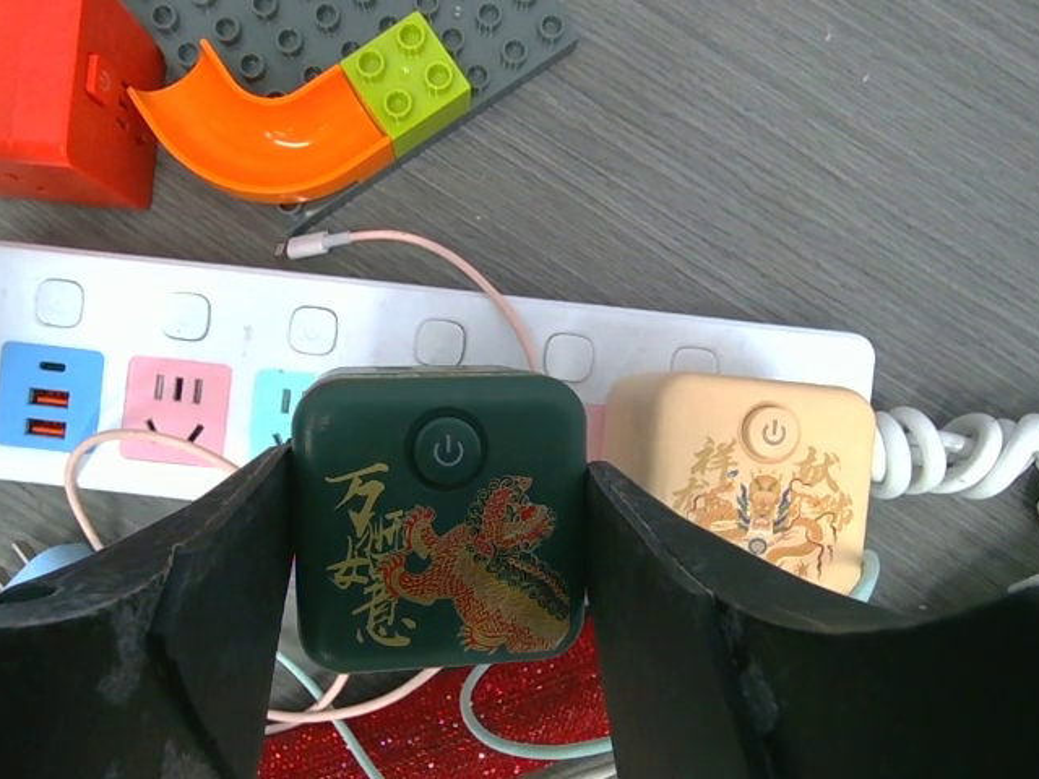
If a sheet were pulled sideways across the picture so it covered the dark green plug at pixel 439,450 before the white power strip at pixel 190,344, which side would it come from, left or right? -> right
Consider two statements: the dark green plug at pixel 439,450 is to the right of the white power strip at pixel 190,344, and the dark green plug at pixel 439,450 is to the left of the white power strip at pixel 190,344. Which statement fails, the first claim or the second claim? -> the second claim
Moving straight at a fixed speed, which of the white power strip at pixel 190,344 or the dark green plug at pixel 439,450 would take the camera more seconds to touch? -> the white power strip
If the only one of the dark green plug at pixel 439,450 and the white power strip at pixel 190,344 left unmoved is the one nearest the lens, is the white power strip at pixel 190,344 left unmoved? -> no
